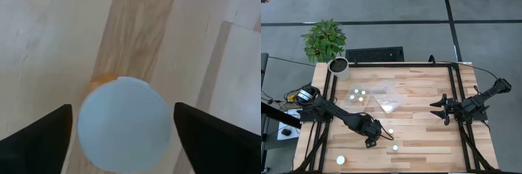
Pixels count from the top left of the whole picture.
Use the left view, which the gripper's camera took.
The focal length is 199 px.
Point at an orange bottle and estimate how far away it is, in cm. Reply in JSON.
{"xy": [124, 122], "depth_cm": 9.0}
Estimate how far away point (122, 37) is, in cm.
15.0
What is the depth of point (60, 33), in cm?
14.5
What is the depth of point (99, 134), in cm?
9.0
